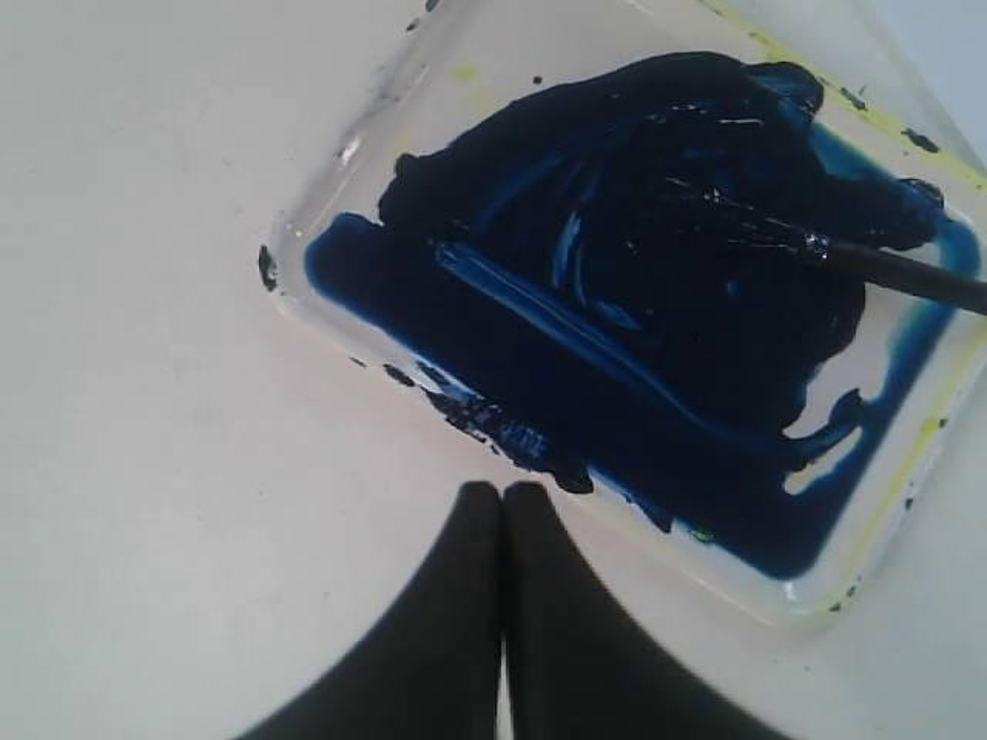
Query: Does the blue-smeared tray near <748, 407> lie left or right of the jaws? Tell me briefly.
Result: Right, I think.
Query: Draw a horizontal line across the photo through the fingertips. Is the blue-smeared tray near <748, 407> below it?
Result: No.
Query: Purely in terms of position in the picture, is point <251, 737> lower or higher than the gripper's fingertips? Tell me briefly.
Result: In the picture, point <251, 737> appears lower than the gripper's fingertips.
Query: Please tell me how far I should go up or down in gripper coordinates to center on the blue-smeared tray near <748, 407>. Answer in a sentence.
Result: You'd move 6.0 cm down.
